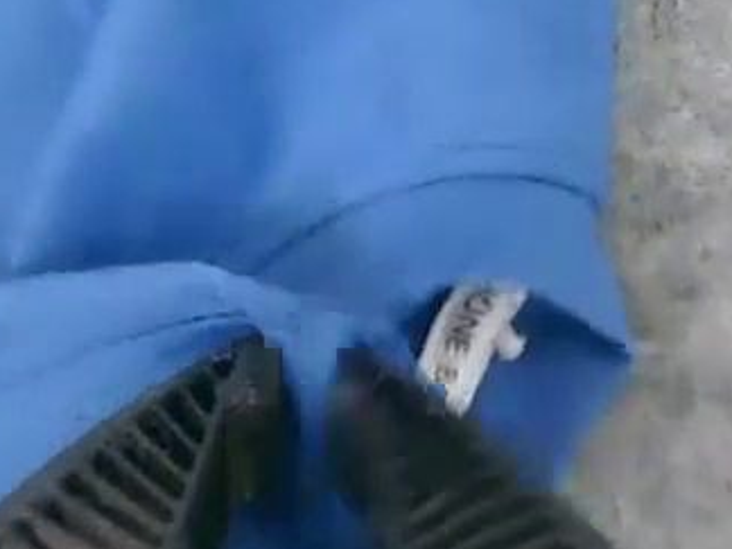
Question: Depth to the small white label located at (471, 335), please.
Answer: 13.4 cm.

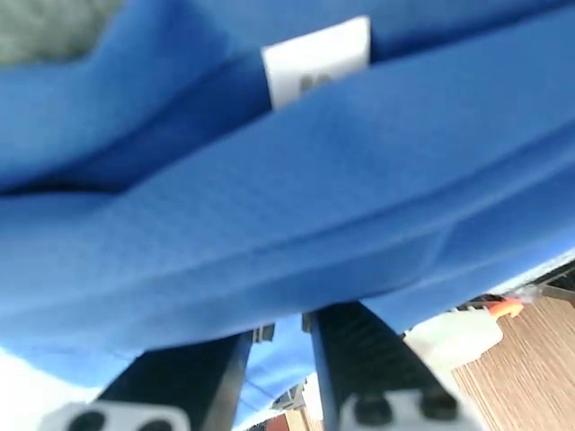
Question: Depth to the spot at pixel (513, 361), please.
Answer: 36.4 cm.

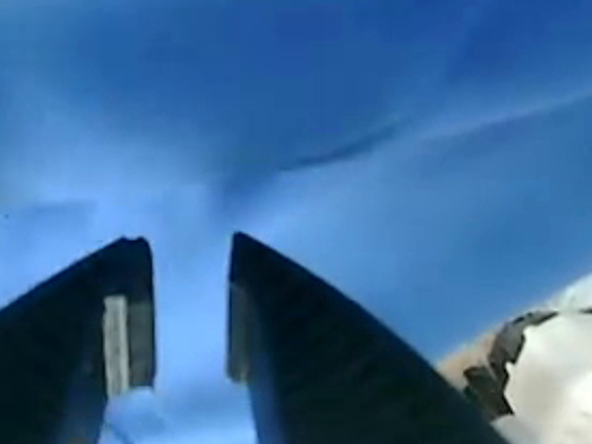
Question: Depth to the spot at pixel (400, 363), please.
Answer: 10.8 cm.

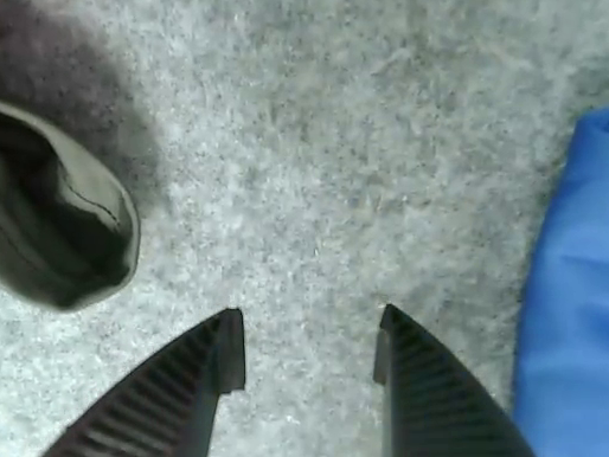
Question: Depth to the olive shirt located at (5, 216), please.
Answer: 12.8 cm.

